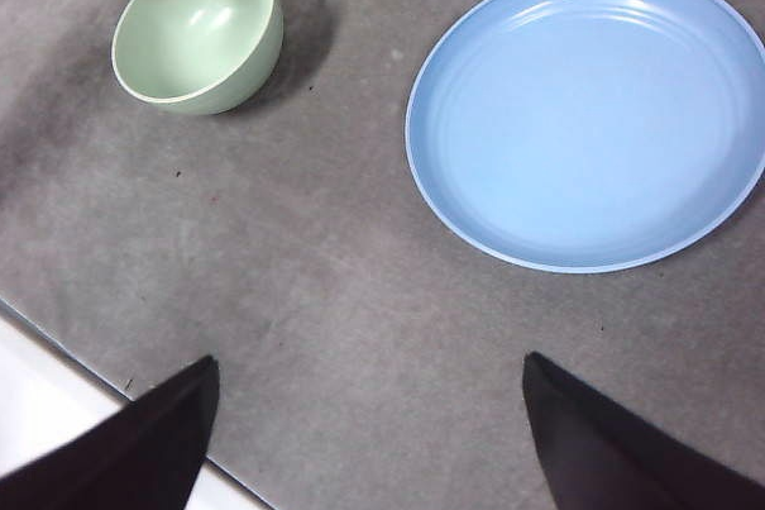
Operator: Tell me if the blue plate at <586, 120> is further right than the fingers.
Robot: yes
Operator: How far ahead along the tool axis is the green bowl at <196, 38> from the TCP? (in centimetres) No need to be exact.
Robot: I'd say 39 cm.
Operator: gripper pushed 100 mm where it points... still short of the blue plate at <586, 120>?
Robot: yes
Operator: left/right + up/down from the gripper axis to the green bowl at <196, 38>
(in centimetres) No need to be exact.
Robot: Go 14 cm to the left and 5 cm up.
